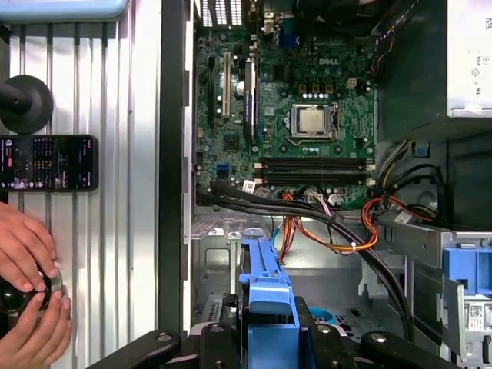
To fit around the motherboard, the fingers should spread 24.5 centimeters.
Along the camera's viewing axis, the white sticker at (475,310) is 27.1 centimeters out.
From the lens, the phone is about 42.2 centimeters away.
